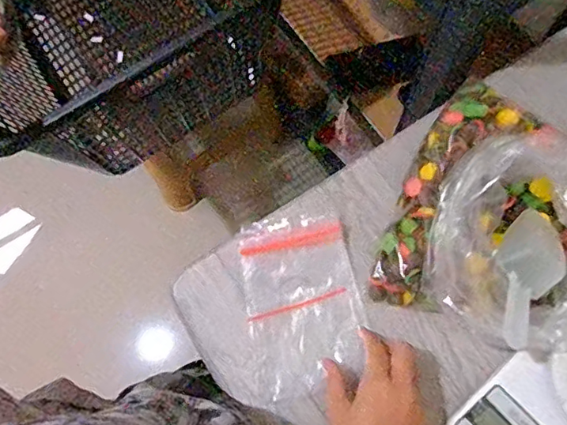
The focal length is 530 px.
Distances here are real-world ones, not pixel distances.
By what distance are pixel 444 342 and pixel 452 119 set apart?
8.16 inches

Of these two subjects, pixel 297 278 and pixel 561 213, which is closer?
pixel 561 213

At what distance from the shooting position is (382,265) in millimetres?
487

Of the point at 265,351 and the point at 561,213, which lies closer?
the point at 561,213

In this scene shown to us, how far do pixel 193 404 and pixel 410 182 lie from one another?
0.28 metres

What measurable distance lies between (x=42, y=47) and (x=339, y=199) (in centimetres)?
69.8

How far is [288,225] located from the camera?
1.701 ft

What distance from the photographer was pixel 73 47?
955mm

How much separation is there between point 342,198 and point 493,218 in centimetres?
15.0

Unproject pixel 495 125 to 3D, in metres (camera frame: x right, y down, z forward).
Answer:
(0.190, -0.078, 0.472)

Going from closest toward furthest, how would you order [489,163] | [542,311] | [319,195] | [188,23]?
[489,163] < [542,311] < [319,195] < [188,23]

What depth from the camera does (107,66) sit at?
968 mm

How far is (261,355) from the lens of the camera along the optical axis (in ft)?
1.60

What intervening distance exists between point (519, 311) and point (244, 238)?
0.825ft

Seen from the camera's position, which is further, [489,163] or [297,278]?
[297,278]

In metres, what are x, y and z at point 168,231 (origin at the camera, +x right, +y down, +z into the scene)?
(-0.273, 0.046, 1.244)

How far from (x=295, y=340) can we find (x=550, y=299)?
0.23m

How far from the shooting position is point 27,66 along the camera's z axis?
0.90m

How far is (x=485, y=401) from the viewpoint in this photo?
45.5 cm

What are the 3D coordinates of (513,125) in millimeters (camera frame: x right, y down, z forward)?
(205, -77, 469)

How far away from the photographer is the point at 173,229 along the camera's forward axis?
1.25 meters

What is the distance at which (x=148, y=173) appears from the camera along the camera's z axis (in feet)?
4.00

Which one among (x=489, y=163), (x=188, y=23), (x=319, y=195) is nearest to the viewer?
(x=489, y=163)
